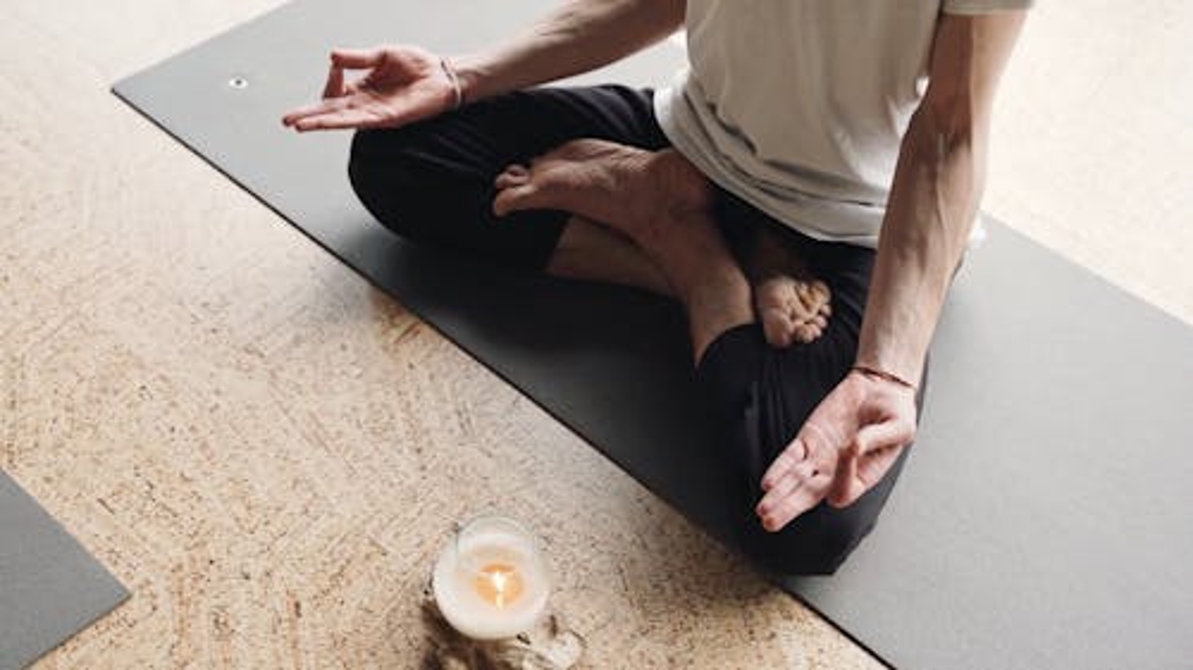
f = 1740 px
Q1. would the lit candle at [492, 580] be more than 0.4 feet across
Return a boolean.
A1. False

